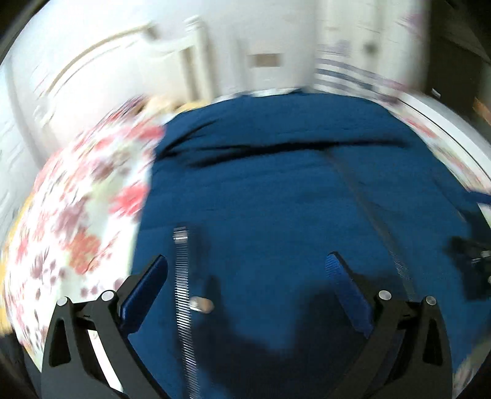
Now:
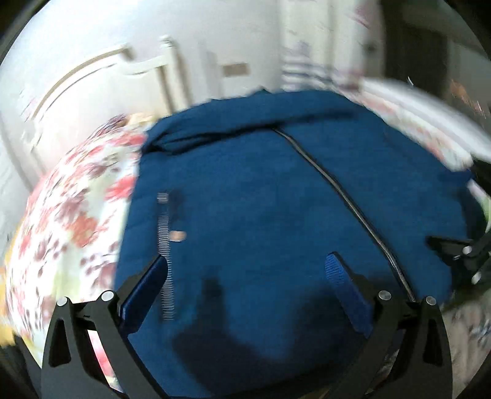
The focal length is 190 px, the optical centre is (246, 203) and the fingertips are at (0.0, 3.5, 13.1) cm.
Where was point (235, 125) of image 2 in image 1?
[269, 141]
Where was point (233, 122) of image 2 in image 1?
[267, 137]
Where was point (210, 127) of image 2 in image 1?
[239, 138]
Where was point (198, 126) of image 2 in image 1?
[225, 135]
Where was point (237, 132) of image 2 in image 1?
[271, 148]
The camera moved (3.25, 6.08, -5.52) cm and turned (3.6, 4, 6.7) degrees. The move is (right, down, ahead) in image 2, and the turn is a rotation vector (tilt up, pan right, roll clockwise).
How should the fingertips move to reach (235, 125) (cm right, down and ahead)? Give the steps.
Match in image 1: (269, 141)
Lens distortion: too large to triangulate
Estimated depth: about 31.4 cm
Right of the camera: about -2.0 cm
Down from the camera: about -13.7 cm
From the fingertips = (right, down, depth) - fingertips = (-2.0, -13.7, 31.4) - (0.0, 3.5, 13.1) = (-2.0, -17.2, 18.3) cm
Between the fingers? no
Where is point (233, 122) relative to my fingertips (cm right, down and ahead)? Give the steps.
Match in image 1: (267, 137)
Lens distortion: small
Without the rotation = (267, 137) rotated by (-3.6, -4, -6.7) degrees = (246, 149)
Parallax in y = 149 - 122 = 27 px
Pixels from centre = 149 - 203 = -54 px
Depth = (focal length * move down - pixels from centre * move ahead) / parallax = (190 * 6.08 - (-54) * (-5.52)) / 27 = (1155.2 - 298.08) / 27 = 857.12 / 27 = 31.7 cm
Right of the camera: about -2.4 cm
Down from the camera: about -14.4 cm
From the fingertips = (right, down, depth) - fingertips = (-2.4, -14.4, 31.7) - (0.0, 3.5, 13.1) = (-2.4, -17.9, 18.6) cm
Between the fingers? no
